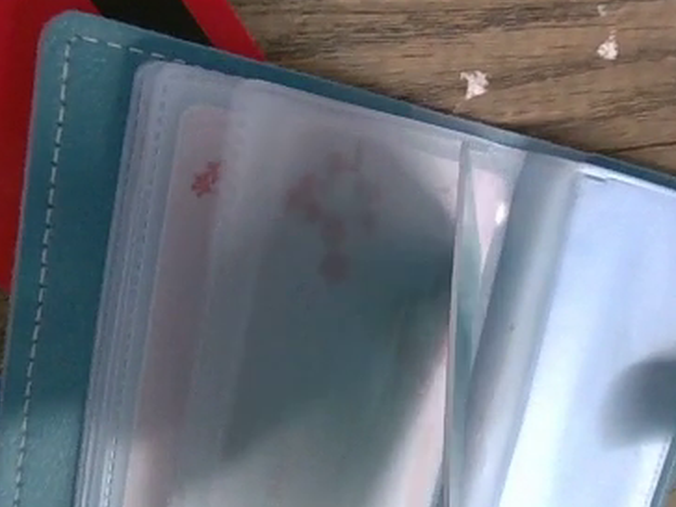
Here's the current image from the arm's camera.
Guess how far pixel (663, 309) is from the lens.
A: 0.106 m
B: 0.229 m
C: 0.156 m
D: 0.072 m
C
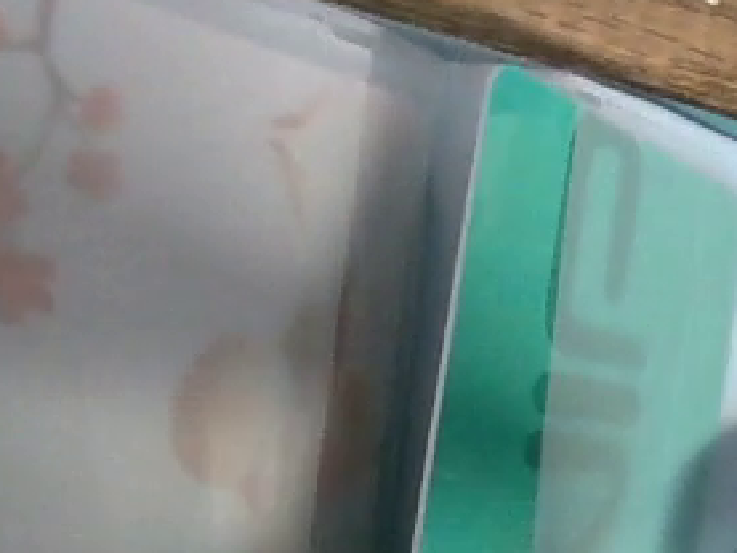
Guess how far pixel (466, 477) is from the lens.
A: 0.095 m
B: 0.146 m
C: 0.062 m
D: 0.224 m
A
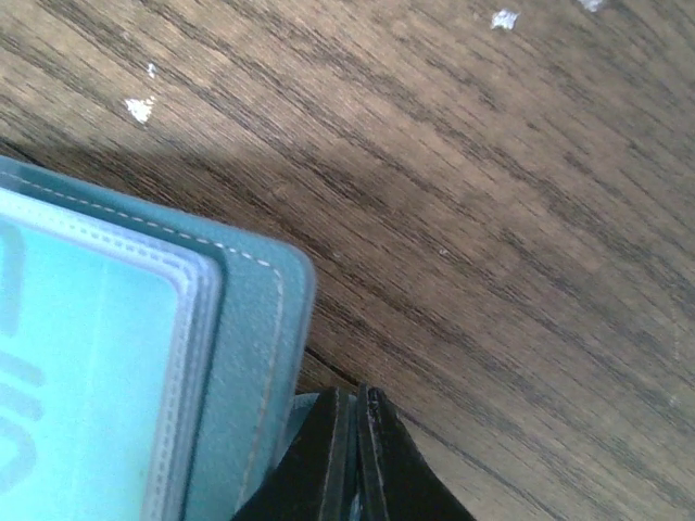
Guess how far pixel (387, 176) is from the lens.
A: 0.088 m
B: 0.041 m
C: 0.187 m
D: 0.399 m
A
